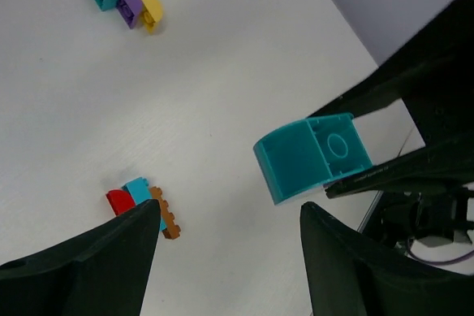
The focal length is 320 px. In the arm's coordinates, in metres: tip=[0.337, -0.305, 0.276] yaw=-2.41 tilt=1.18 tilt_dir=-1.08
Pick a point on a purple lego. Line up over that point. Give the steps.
Purple lego: at (130, 6)
Spot straight below the gripper: (120, 229)
Error right in the picture ≈ -0.022 m, ignoring height (the point only appears right of the landing spot because of the viewpoint)
Error up in the picture ≈ 0.256 m
Picture right, in the arm's axes = (cos(yaw), sin(yaw)) = (cos(-2.41), sin(-2.41)) = (-0.744, -0.668)
Picture up, in the arm's axes = (-sin(yaw), cos(yaw)) = (0.668, -0.744)
Move = error right × picture right + error up × picture up = -0.022 × (-0.744, -0.668) + 0.256 × (0.668, -0.744) = (0.187, -0.176) m
Goal = tip + move = (0.337, -0.305) + (0.187, -0.176) = (0.524, -0.481) m
Distance to move = √(0.187² + (-0.176)²) = 0.257 m
Already lined up (within 0.02 m)? 0.257 ≥ 0.02, so no
